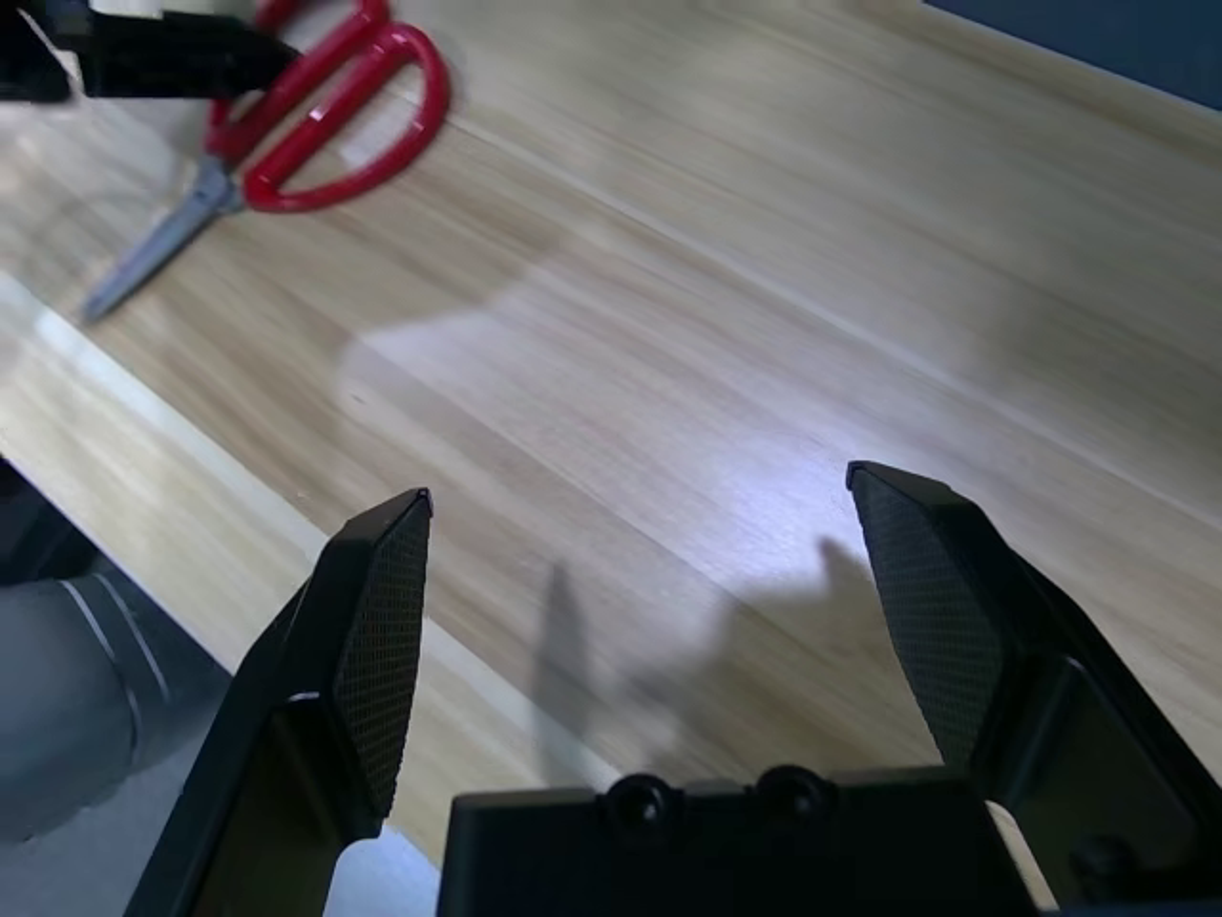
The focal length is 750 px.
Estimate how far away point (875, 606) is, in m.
0.187
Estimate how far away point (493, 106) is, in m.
0.243
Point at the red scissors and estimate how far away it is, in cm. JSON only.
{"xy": [384, 46], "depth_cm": 25.2}
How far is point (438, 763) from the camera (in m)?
0.204
